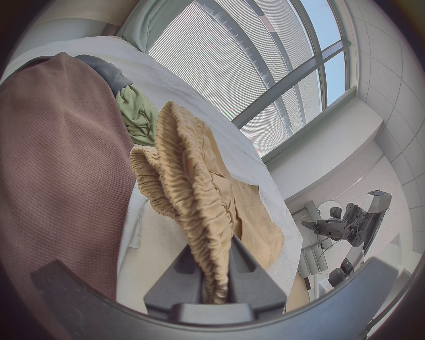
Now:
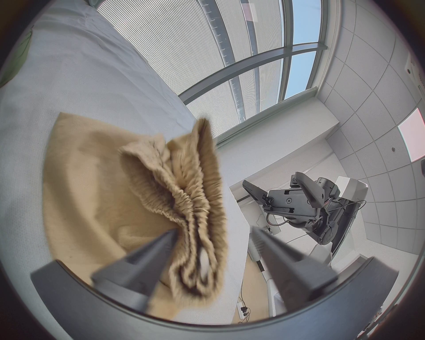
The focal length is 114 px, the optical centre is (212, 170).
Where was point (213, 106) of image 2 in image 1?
[263, 126]
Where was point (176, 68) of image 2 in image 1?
[228, 100]
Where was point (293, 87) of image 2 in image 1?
[333, 92]
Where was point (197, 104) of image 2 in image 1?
[249, 127]
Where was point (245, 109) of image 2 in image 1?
[292, 123]
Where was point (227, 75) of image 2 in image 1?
[271, 97]
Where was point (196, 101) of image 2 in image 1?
[248, 124]
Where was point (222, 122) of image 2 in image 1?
[272, 139]
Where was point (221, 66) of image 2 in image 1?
[264, 89]
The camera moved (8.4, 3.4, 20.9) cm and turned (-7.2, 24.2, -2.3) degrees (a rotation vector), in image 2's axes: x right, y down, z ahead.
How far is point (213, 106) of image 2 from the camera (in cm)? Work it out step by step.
In image 1: (263, 126)
Lens distortion: too large to triangulate
Depth by eye ≈ 143.7 cm
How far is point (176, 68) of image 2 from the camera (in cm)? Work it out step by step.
In image 1: (228, 100)
Lens distortion: too large to triangulate
Depth by eye ≈ 88.5 cm
